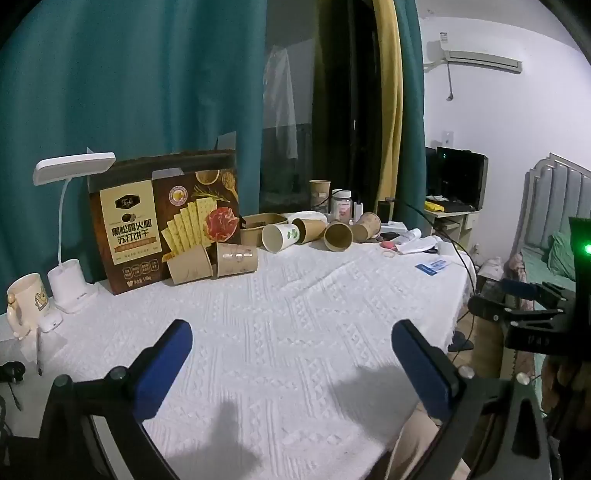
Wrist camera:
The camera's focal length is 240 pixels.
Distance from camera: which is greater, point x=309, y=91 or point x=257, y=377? point x=309, y=91
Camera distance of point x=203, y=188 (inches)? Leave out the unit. 18.6
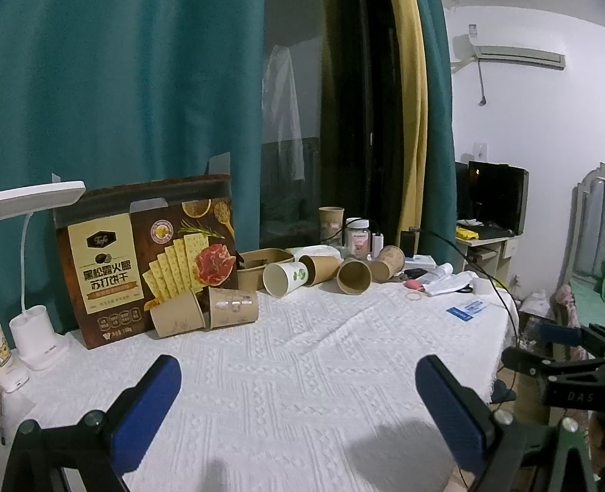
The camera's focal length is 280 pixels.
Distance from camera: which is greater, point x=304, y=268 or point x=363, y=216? point x=363, y=216
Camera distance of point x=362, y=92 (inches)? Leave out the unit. 46.9
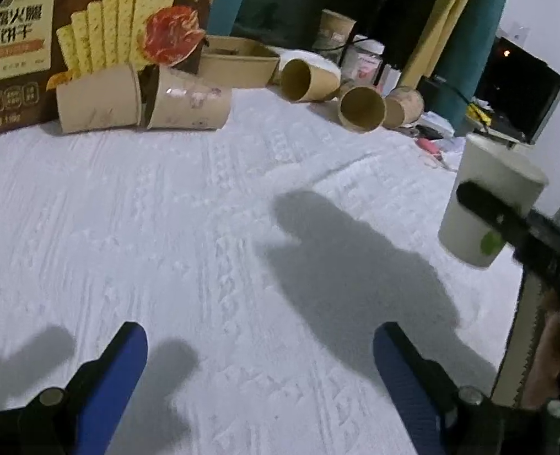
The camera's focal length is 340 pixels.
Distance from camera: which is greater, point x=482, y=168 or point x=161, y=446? point x=482, y=168
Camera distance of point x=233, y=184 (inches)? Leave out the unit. 12.3
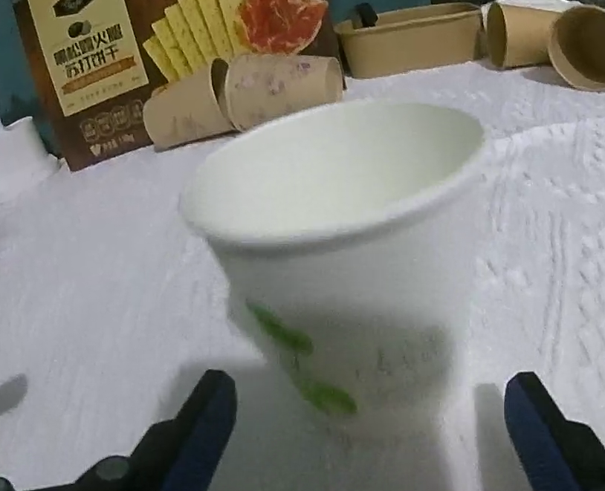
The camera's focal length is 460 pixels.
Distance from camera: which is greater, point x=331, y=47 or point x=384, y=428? point x=331, y=47
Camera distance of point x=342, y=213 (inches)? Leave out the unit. 5.1
